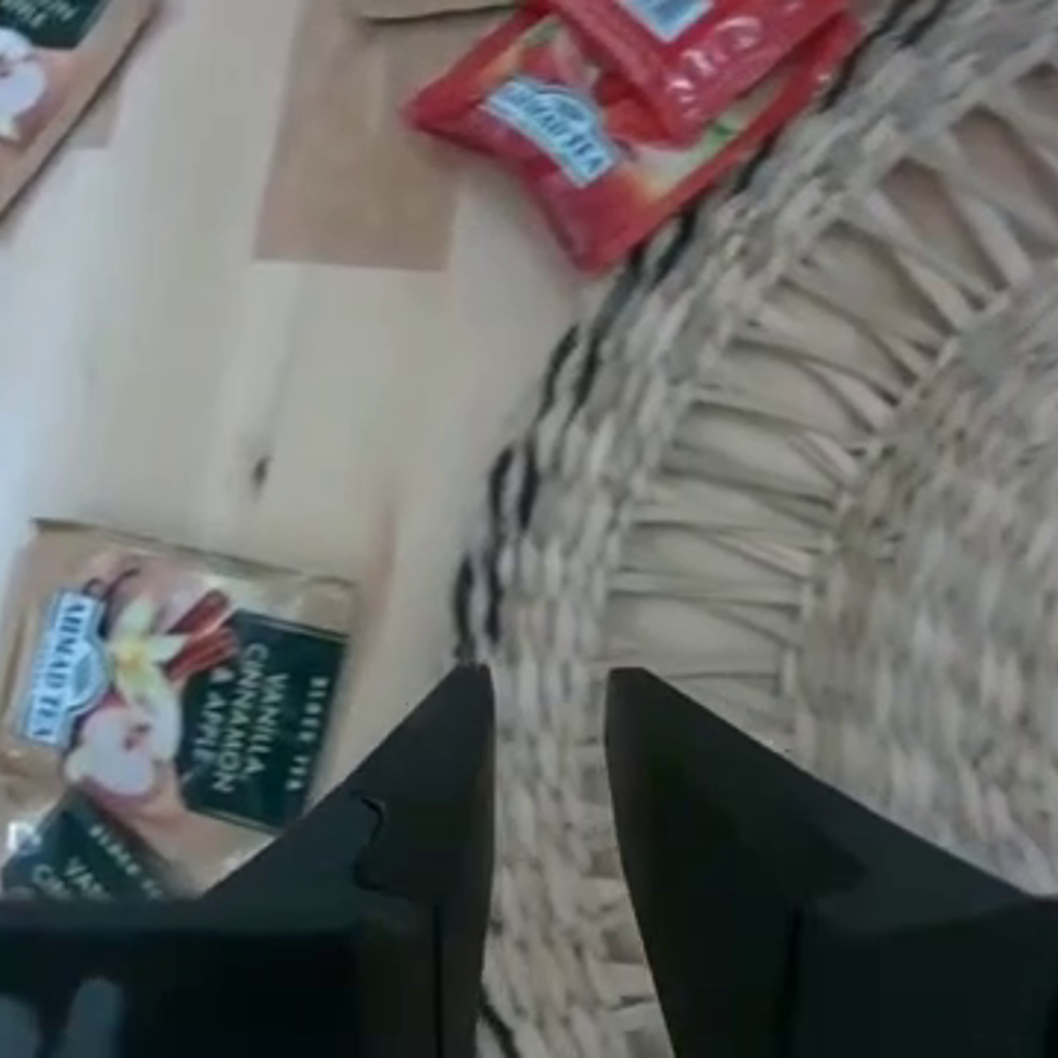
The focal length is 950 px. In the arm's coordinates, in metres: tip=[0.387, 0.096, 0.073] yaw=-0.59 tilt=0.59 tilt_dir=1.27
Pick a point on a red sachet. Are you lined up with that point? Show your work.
Red sachet: pixel (530, 104)
Spot straight below the gripper: (587, 710)
Offset right in the picture: about -0.009 m
Offset up in the picture: about 0.126 m
Picture right, in the arm's axes = (cos(yaw), sin(yaw)) = (cos(-0.59), sin(-0.59)) = (0.831, -0.556)
Picture up, in the arm's axes = (-sin(yaw), cos(yaw)) = (0.556, 0.831)
Move = offset right * picture right + offset up * picture up = -0.009 * (0.831, -0.556) + 0.126 * (0.556, 0.831) = (0.063, 0.110) m
Target = tip + move = (0.387, 0.096) + (0.063, 0.110) = (0.450, 0.206) m
Length of the move = sqrt(0.063^2 + 0.110^2) = 0.127 m
Lined up (within 0.02 m)? 0.127 >= 0.02, so no
